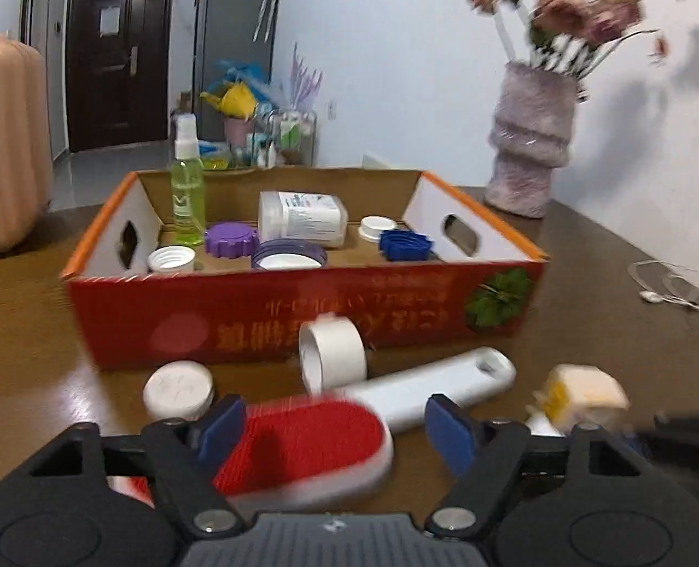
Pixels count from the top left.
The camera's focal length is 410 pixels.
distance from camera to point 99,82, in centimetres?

Approximately 338.1 centimetres.

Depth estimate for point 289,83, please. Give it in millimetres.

Approximately 2277 millimetres.

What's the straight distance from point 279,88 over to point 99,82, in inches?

Approximately 100.2 inches.

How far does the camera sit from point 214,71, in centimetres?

Approximately 246.8 centimetres.

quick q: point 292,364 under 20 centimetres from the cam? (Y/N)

N.

